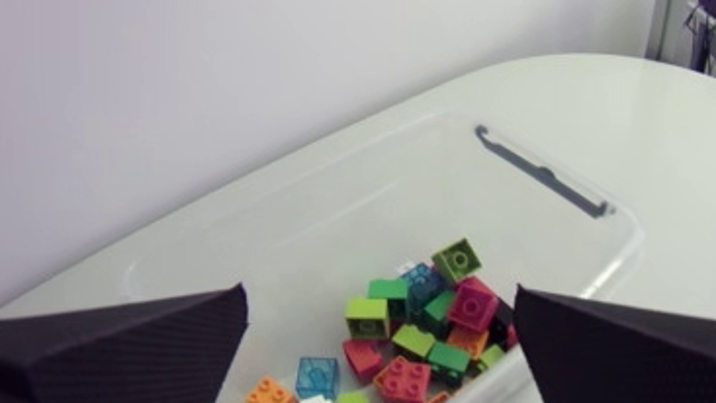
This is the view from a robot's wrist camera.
[INFO] deeper of the surface at column 270, row 180 and the surface at column 45, row 22: the surface at column 270, row 180
[INFO] the surface at column 556, row 139 ↔ the surface at column 45, row 22 distance: 26.1 inches
[INFO] camera proximity the surface at column 239, row 212 vs the surface at column 357, row 255: the surface at column 239, row 212
[INFO] the surface at column 556, row 139 distance from lens: 22.9 inches
[INFO] the surface at column 26, row 73 ↔ the surface at column 239, row 212 distance: 13.0 inches
[INFO] less depth (the surface at column 26, row 73 vs the surface at column 660, row 165): the surface at column 26, row 73
